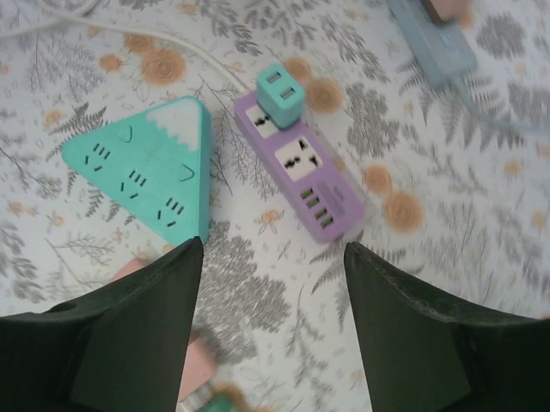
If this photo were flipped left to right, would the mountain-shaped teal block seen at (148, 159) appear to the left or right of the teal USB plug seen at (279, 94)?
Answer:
right
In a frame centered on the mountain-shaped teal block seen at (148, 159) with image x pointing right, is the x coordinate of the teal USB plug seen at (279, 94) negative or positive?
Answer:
positive
